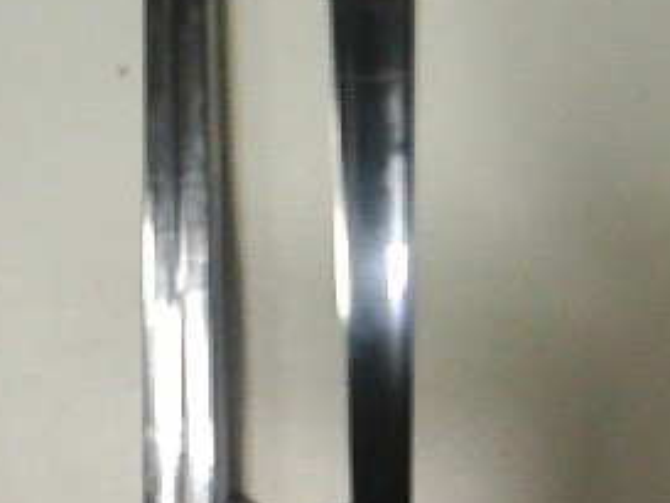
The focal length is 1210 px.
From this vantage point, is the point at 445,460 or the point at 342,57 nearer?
the point at 342,57

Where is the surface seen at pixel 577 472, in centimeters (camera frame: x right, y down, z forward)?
(3.1, 2.8, 15.2)

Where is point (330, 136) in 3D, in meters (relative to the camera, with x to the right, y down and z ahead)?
(-0.001, -0.015, 0.157)

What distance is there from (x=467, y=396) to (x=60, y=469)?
62 mm

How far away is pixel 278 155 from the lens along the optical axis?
159mm

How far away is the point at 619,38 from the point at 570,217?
0.85 inches

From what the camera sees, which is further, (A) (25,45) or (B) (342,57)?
(A) (25,45)

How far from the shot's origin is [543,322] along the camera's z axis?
151mm

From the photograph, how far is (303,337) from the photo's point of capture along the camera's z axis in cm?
16.2

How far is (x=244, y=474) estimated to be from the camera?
167 millimetres

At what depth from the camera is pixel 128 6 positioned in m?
0.16

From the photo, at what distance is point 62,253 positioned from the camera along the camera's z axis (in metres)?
0.17

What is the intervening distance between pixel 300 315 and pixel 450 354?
0.83 inches

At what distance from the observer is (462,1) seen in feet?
0.49

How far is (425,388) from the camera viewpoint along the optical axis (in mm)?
157

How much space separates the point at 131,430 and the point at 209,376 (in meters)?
0.01

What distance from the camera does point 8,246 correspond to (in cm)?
17.4

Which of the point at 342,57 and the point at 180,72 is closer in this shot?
the point at 342,57

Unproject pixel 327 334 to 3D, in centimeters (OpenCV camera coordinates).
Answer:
(-0.1, 1.1, 16.0)
